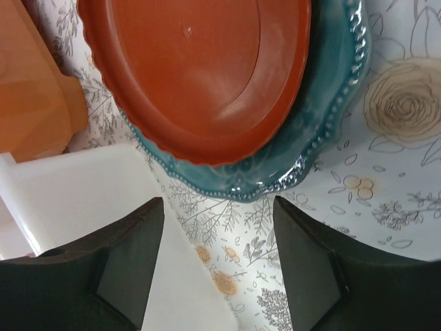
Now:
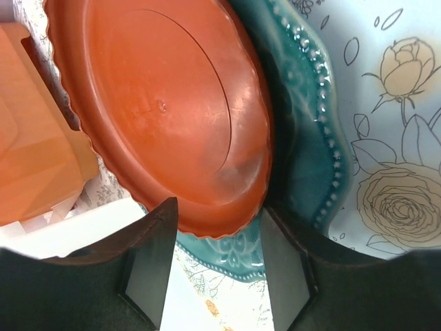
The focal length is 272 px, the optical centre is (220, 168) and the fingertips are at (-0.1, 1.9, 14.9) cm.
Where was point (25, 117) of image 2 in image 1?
[14, 53]
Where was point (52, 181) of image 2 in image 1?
[40, 125]
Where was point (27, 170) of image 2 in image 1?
[15, 108]
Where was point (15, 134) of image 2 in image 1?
[3, 68]
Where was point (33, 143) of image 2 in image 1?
[23, 81]
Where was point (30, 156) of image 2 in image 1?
[19, 94]
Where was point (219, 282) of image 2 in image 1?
[215, 221]
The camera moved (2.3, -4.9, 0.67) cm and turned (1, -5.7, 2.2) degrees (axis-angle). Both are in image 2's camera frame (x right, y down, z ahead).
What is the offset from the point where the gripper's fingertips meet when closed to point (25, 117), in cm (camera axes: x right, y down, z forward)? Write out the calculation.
Same point in image 1: (14, 53)
Lens distortion: small
Corrected for the turn = (14, 53) rotated by (-1, 5.7, -2.2) degrees = (51, 73)
Shift in y = 73 − 117 = -44 px
Pixels from centre = 73 − 168 = -95 px
Depth = (focal length × move down − pixels from centre × move ahead) ÷ shift = (272 × (-4.9) − (-95) × 0.67) ÷ (-44) = (-1332.8 − (-63.65)) ÷ (-44) = -1269.15 ÷ (-44) = 28.8 cm
Right of the camera ≈ -21.0 cm
Down from the camera ≈ -5.5 cm
From the fingertips = (right, down, depth) − fingertips = (-21.0, -5.5, 28.8) − (-0.1, 1.9, 14.9) = (-20.9, -7.4, 13.9) cm
Would closing now pinch that exact spot? no
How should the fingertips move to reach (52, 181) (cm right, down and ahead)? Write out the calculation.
Same point in image 1: (40, 125)
Lens distortion: small
Corrected for the turn = (40, 125) rotated by (-1, 5.7, -2.2) degrees = (76, 138)
Shift in y = 138 − 181 = -43 px
Pixels from centre = 138 − 168 = -30 px
Depth = (focal length × move down − pixels from centre × move ahead) ÷ shift = (272 × (-4.9) − (-30) × 0.67) ÷ (-43) = (-1332.8 − (-20.1)) ÷ (-43) = -1312.7 ÷ (-43) = 30.5 cm
Right of the camera ≈ -19.2 cm
Down from the camera ≈ 1.5 cm
From the fingertips = (right, down, depth) − fingertips = (-19.2, 1.5, 30.5) − (-0.1, 1.9, 14.9) = (-19.1, -0.4, 15.6) cm
Would closing now pinch that exact spot? no
